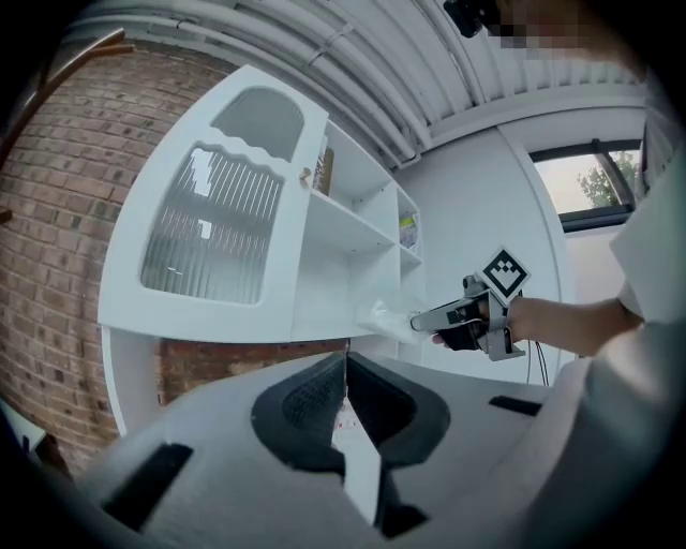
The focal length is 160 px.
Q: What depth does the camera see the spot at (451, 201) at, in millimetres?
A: 1014 millimetres
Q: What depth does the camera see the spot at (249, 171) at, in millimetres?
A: 237 millimetres
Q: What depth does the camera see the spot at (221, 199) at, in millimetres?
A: 207 millimetres
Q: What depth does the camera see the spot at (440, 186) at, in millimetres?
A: 1098 millimetres
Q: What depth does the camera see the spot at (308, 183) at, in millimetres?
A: 315 millimetres
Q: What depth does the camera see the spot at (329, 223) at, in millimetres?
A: 478 millimetres
